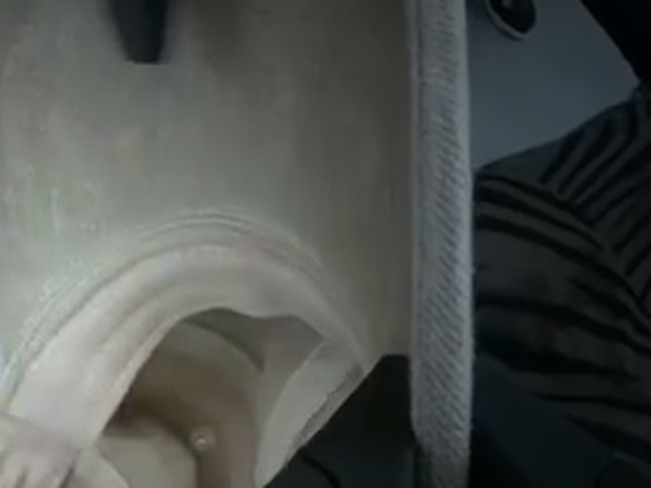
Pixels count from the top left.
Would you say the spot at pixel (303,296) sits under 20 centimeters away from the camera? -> yes
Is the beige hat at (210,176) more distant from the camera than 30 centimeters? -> no
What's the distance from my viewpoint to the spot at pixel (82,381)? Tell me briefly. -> 16 centimeters, roughly.
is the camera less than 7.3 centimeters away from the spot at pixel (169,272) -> no
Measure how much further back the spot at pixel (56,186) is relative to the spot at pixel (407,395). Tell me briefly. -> Around 8 centimeters, I think.
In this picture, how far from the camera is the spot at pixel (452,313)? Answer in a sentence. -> The spot at pixel (452,313) sits about 8 centimeters away.
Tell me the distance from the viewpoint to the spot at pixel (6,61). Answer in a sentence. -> The camera is 16 centimeters from the spot at pixel (6,61).
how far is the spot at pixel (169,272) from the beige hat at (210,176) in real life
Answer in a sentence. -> I get 2 centimeters.
